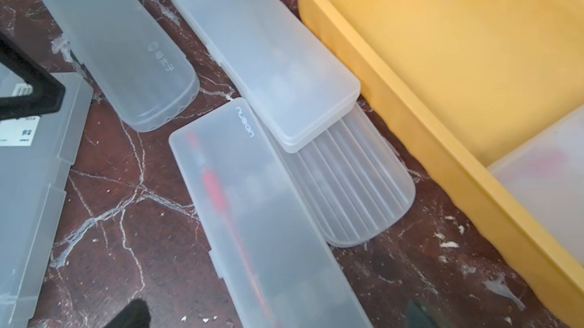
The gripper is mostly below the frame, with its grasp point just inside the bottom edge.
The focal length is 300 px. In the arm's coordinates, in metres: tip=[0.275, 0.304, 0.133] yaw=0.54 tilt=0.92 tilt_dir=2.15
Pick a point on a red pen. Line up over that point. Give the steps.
Red pen: at (216, 193)
Where the gripper would land: (284, 307)
Offset right in the image ~ -0.048 m
Offset up in the image ~ 0.068 m
Image right, in the arm's axes = (cos(yaw), sin(yaw)) = (cos(0.54), sin(0.54)) = (0.858, 0.514)
Image up, in the arm's axes = (-sin(yaw), cos(yaw)) = (-0.514, 0.858)
Move = offset right * image right + offset up * image up = -0.048 * (0.858, 0.514) + 0.068 * (-0.514, 0.858) = (-0.076, 0.034) m
New position = tip + move = (0.275, 0.304) + (-0.076, 0.034) = (0.199, 0.338) m
Length of the move = sqrt((-0.076)**2 + 0.034**2) = 0.083 m
Lined up before moving (within 0.02 m)? 0.083 >= 0.02, so no
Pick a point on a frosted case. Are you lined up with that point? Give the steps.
Frosted case: at (257, 36)
Where the gripper would land: (284, 307)
Offset right in the image ~ -0.019 m
Offset up in the image ~ 0.180 m
Image right, in the arm's axes = (cos(yaw), sin(yaw)) = (cos(0.54), sin(0.54)) = (0.858, 0.514)
Image up, in the arm's axes = (-sin(yaw), cos(yaw)) = (-0.514, 0.858)
Move = offset right * image right + offset up * image up = -0.019 * (0.858, 0.514) + 0.180 * (-0.514, 0.858) = (-0.109, 0.145) m
New position = tip + move = (0.275, 0.304) + (-0.109, 0.145) = (0.166, 0.449) m
Length of the move = sqrt((-0.109)**2 + 0.145**2) = 0.181 m
Lined up (within 0.02 m)? 0.181 >= 0.02, so no
